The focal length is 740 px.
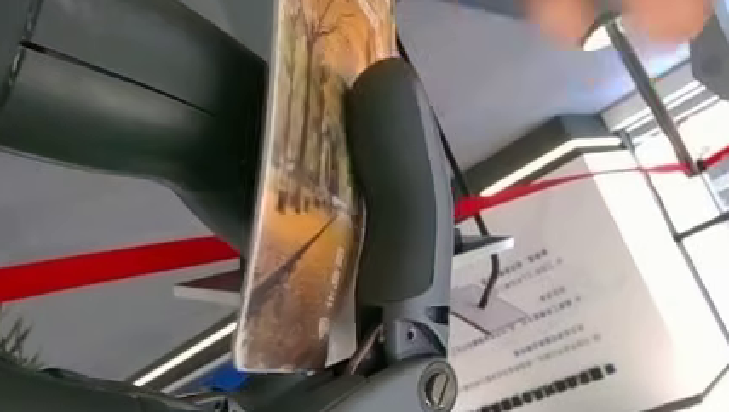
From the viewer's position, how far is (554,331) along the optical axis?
164.43 inches

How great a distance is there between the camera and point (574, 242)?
13.684 feet

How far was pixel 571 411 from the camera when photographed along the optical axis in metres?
4.082

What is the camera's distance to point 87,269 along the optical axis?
92.8 centimetres

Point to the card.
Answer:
(324, 125)

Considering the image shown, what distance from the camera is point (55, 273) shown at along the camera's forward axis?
0.896 meters

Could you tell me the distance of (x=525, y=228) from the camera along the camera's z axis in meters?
4.329

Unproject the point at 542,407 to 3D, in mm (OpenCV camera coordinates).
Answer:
(1030, 1169, 4178)

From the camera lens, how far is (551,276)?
4.226 meters

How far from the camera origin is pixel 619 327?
3.984 m
